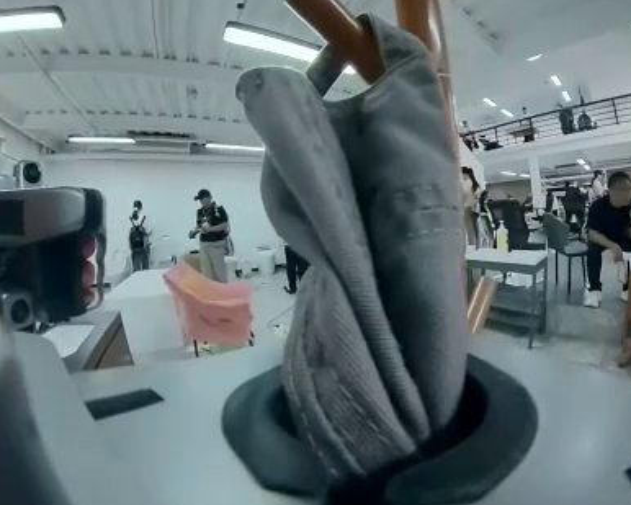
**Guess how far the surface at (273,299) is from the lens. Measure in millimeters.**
3994 mm

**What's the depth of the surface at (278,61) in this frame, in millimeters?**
2236 mm

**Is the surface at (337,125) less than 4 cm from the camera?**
Nope

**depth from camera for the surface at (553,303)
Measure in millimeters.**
1533 mm

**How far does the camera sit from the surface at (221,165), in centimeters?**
467.5 cm

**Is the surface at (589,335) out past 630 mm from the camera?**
Yep

